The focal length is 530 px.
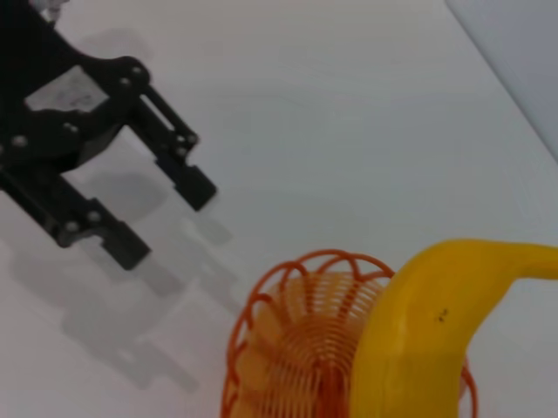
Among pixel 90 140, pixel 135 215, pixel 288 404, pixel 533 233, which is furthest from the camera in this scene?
pixel 533 233

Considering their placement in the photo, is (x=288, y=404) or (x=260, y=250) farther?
(x=260, y=250)

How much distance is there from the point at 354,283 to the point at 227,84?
191 millimetres

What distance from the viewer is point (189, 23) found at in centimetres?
44.3

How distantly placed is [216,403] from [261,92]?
9.40 inches

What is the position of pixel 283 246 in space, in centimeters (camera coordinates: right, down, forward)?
(-0.1, 2.3, 32.9)

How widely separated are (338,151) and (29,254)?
0.708 ft

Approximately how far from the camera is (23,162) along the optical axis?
19.4cm

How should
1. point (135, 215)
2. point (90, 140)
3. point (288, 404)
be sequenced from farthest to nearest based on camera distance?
point (135, 215) > point (288, 404) > point (90, 140)

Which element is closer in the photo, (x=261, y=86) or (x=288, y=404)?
(x=288, y=404)

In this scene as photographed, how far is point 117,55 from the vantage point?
0.40 meters

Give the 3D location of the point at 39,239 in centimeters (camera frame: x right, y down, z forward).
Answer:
(-13.6, 1.7, 29.7)

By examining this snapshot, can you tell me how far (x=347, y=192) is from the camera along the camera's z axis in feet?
1.21

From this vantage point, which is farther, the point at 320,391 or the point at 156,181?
the point at 156,181

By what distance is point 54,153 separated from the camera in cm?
20.0

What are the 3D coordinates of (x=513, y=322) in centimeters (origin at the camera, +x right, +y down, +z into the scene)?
(14.4, 7.1, 33.4)

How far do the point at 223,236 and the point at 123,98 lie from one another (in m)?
0.12

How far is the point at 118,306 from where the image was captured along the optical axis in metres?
0.28

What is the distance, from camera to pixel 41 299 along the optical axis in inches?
10.92

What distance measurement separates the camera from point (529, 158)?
43.4 cm

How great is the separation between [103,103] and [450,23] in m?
0.42

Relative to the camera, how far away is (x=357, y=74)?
1.477 ft

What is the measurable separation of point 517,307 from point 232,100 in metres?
0.24
